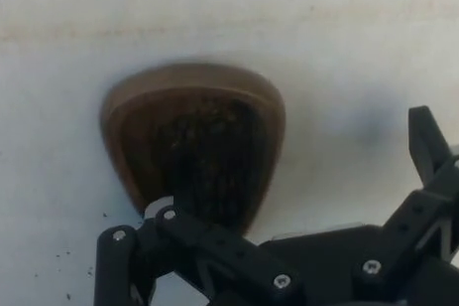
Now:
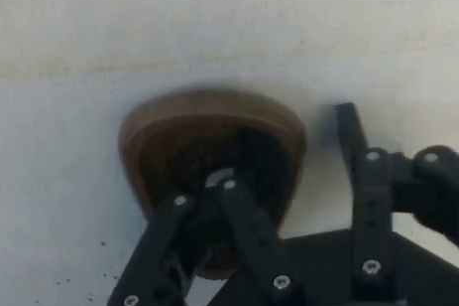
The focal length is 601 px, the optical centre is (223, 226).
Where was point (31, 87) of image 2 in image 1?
[35, 52]
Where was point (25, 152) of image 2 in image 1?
[28, 119]
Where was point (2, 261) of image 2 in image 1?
[1, 233]
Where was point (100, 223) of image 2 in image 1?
[102, 194]
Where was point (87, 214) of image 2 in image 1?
[89, 184]
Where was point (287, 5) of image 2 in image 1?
out of view
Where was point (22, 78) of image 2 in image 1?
[27, 42]
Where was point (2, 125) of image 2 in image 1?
[5, 91]
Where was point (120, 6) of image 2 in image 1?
out of view
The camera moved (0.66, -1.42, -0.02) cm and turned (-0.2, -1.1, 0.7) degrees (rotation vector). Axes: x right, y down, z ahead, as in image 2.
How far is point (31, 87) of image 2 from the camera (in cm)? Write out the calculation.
Same point in image 1: (35, 52)
Lens distortion: small
Without the rotation = (35, 52) rotated by (0.2, 1.1, -0.7) degrees = (45, 53)
Shift in y = 53 − 87 = -34 px
Pixels from centre = 53 − 226 = -173 px
Depth = (focal length × move down − pixels from centre × move ahead) / shift = (601 × (-1.42) − (-173) × (-0.02)) / (-34) = (-853.42 − 3.46) / (-34) = -856.88 / (-34) = 25.2 cm
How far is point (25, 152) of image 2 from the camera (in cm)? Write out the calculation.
Same point in image 1: (28, 119)
Lens distortion: small
Without the rotation = (28, 119) rotated by (0.2, 1.1, -0.7) degrees = (39, 120)
Shift in y = 120 − 152 = -32 px
Pixels from centre = 120 − 226 = -106 px
Depth = (focal length × move down − pixels from centre × move ahead) / shift = (601 × (-1.42) − (-106) × (-0.02)) / (-32) = (-853.42 − 2.12) / (-32) = -855.54 / (-32) = 26.7 cm
